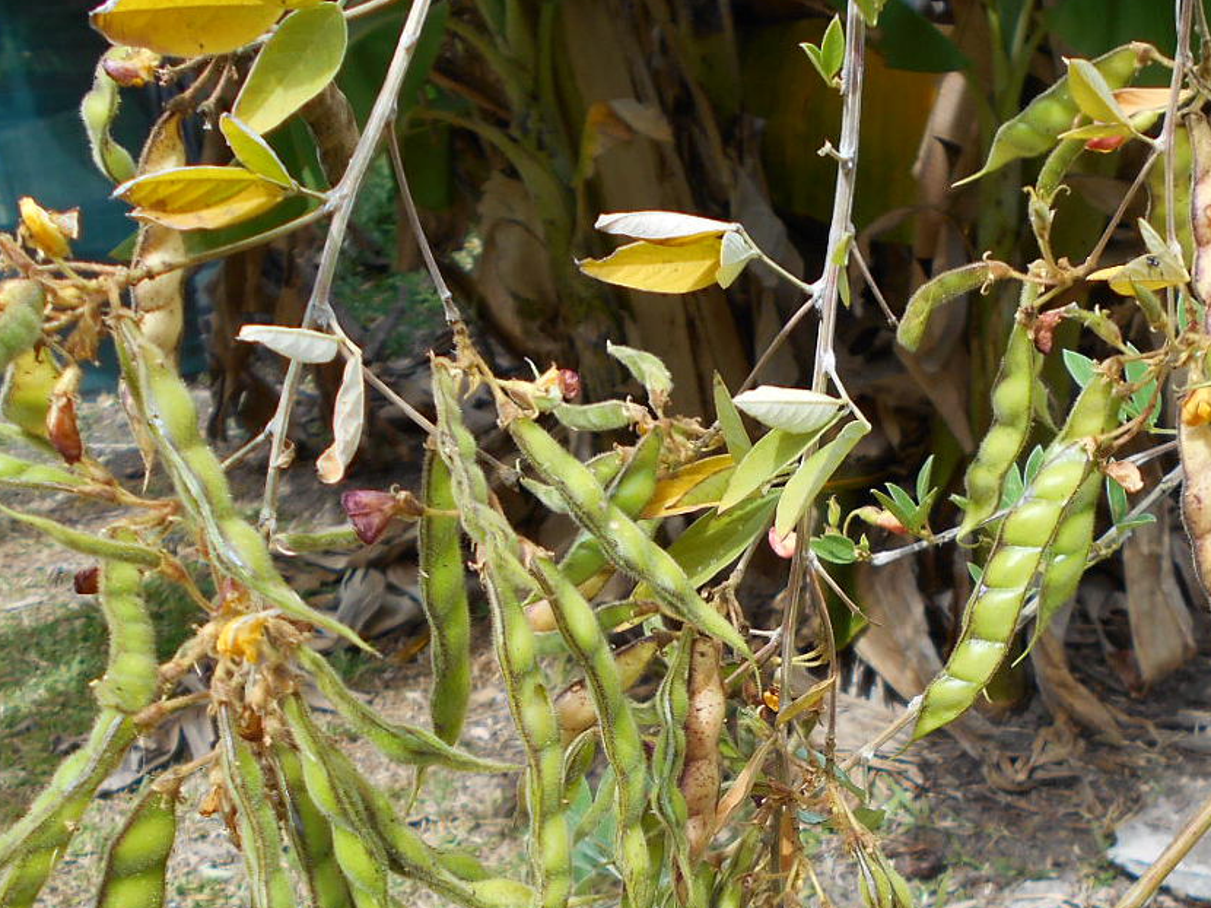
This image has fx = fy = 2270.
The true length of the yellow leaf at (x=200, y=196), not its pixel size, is 3.2 cm.
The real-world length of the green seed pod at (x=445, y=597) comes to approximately 7.2 cm.
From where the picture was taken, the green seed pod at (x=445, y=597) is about 44.2 cm away.
